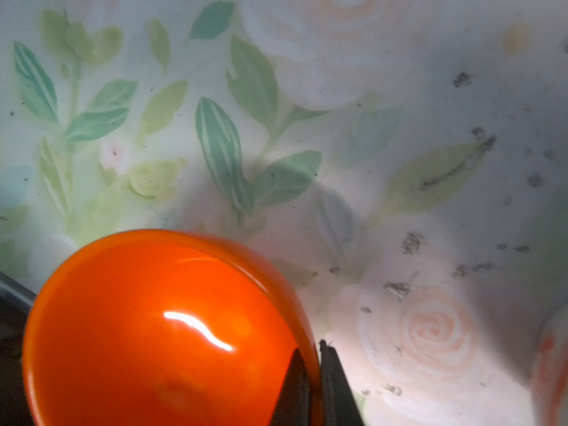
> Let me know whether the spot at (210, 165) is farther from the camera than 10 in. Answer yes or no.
no
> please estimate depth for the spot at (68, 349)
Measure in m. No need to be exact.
about 0.11 m
